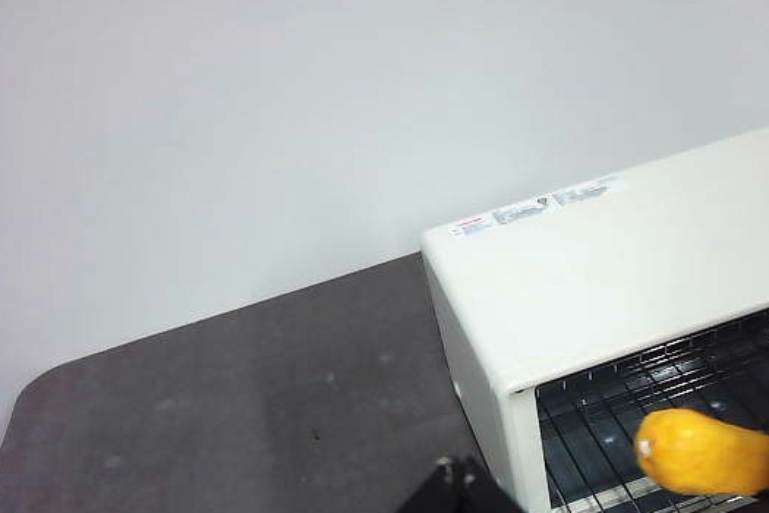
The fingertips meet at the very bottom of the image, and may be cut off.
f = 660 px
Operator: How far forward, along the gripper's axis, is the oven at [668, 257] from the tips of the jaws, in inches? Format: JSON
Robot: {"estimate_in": 13.4}
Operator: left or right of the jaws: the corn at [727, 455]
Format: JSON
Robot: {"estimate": "right"}
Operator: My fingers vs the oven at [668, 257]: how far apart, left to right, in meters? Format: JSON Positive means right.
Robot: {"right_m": 0.141}
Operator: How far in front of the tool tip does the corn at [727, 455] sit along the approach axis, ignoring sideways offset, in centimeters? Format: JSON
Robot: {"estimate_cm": 14.8}
